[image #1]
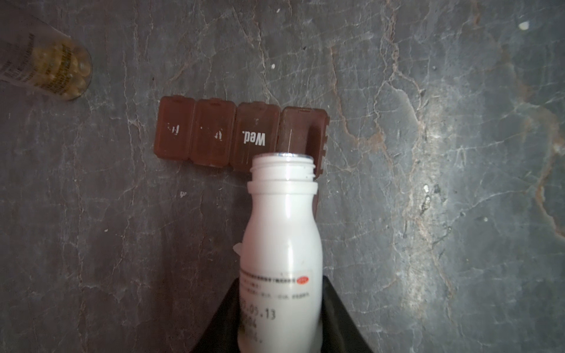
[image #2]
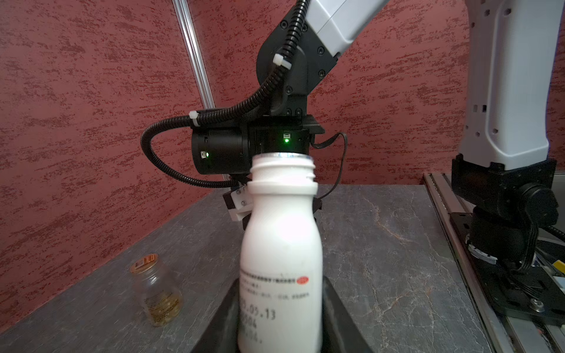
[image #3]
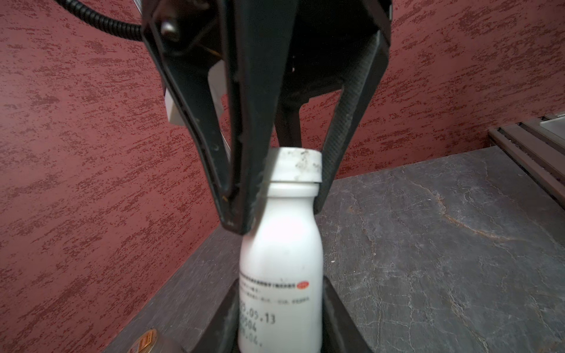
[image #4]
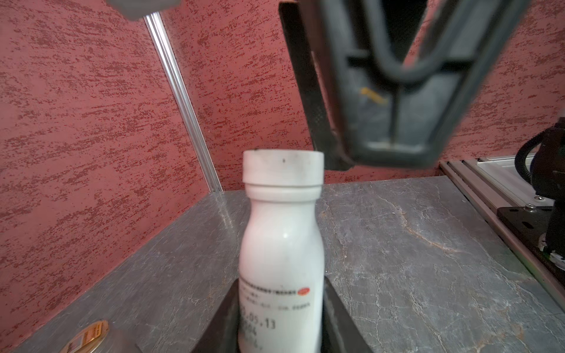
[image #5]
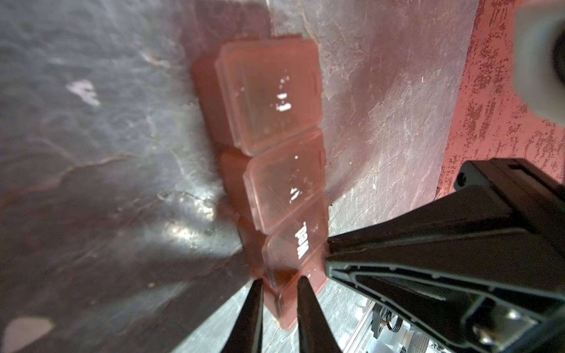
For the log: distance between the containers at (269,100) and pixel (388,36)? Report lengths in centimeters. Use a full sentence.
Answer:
Between the containers at (269,100) and pixel (388,36), the distance is 15 cm.
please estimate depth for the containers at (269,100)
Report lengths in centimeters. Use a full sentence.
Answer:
From the viewpoint of this photo, the containers at (269,100) are 6 cm away.
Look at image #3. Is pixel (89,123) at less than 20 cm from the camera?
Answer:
no
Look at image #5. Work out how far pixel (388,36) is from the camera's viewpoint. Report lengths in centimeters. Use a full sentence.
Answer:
The z-distance from the camera to pixel (388,36) is 15 cm.
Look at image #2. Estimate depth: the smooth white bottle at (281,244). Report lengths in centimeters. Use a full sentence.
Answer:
The camera depth at the smooth white bottle at (281,244) is 7 cm.
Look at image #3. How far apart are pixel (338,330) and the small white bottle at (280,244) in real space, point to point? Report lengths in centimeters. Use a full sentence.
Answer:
The distance of pixel (338,330) from the small white bottle at (280,244) is about 3 cm.
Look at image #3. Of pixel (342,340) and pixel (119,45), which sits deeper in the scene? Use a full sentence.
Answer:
Of pixel (342,340) and pixel (119,45), the more distant from the viewpoint is pixel (119,45).
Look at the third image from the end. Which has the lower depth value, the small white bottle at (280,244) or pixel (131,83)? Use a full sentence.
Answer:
Between pixel (131,83) and the small white bottle at (280,244), the nearer to the camera turns out to be the small white bottle at (280,244).
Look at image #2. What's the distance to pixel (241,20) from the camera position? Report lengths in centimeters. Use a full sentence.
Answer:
The camera sees pixel (241,20) at a depth of 65 cm.
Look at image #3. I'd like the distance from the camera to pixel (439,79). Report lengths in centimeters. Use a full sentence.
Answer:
Pixel (439,79) lies at roughly 43 cm from the camera.
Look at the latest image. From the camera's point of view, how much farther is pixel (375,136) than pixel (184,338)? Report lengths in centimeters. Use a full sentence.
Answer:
Pixel (375,136) is farther from the camera than pixel (184,338) by 9 cm.
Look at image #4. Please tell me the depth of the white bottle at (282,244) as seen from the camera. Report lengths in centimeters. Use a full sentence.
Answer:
In camera coordinates, the white bottle at (282,244) has a depth of 7 cm.
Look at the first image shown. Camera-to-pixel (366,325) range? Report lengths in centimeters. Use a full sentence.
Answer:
The image puts pixel (366,325) at a depth of 13 cm.
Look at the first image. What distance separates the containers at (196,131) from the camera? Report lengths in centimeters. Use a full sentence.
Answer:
The camera depth at the containers at (196,131) is 13 cm.
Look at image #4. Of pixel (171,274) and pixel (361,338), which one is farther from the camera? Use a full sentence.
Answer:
Out of pixel (361,338) and pixel (171,274), the one further from the camera is pixel (171,274).
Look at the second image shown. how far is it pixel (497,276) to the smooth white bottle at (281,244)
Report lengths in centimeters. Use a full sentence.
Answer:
Pixel (497,276) and the smooth white bottle at (281,244) are 36 cm apart.
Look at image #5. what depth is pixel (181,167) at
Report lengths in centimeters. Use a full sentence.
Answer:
Seen from the camera, pixel (181,167) lies at a depth of 7 cm.
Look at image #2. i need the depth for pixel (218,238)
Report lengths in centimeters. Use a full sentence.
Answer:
From the lens, pixel (218,238) is about 49 cm away.
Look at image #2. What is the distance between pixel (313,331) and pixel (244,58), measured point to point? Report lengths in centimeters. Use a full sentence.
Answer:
Pixel (244,58) lies at a distance from pixel (313,331) of about 76 cm.
